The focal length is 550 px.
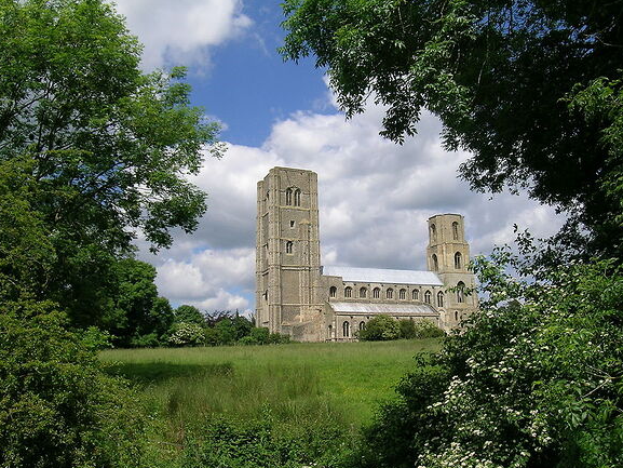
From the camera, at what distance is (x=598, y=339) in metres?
4.47

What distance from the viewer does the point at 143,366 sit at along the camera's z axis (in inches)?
711

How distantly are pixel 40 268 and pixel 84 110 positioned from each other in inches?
220

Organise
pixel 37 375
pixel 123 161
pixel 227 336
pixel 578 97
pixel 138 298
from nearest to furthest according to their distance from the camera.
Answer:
1. pixel 578 97
2. pixel 37 375
3. pixel 123 161
4. pixel 138 298
5. pixel 227 336

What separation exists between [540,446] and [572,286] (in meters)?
1.72

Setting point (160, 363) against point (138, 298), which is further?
point (138, 298)

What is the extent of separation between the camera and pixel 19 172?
7.99 meters

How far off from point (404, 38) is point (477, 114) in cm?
233

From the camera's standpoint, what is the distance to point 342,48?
619cm

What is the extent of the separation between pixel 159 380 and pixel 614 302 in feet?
41.1

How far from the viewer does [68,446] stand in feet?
21.2

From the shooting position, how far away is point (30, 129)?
1293 centimetres

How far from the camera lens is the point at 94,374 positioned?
22.7 ft

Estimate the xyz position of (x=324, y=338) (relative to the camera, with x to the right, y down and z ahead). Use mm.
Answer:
(1777, 14200, 74147)

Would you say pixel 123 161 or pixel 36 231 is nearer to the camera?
pixel 36 231

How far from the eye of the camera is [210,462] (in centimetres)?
749

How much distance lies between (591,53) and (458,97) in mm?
2820

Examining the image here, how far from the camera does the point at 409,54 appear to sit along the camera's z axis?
22.6 ft

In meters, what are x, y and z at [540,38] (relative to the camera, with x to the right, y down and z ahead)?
(3.23, -2.76, 7.64)

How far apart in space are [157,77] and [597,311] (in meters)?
13.2

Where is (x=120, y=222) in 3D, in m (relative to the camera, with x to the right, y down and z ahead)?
(-4.76, -0.30, 13.73)

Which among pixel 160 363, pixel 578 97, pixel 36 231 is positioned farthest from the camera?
pixel 160 363

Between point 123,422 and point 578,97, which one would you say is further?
point 123,422
